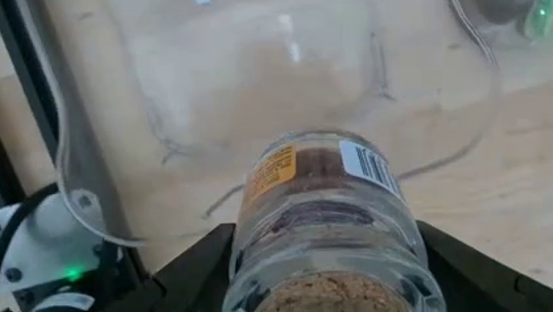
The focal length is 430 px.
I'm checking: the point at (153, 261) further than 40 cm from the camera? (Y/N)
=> N
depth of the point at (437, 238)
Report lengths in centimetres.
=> 9.3 cm.
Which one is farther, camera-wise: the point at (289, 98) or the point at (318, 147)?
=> Probably the point at (289, 98).
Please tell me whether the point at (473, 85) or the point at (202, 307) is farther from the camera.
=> The farther one is the point at (473, 85).
